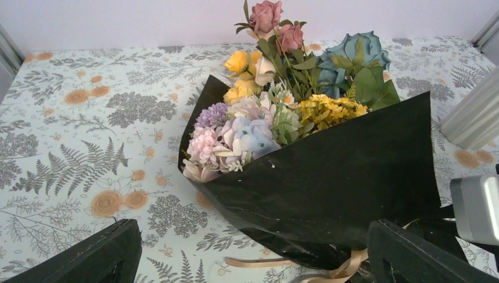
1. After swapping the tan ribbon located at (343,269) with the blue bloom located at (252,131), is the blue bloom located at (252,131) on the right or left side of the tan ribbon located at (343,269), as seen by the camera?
right
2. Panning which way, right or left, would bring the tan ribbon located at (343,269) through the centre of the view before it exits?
right
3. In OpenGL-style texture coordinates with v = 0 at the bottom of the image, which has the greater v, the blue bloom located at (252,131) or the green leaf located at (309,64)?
the green leaf
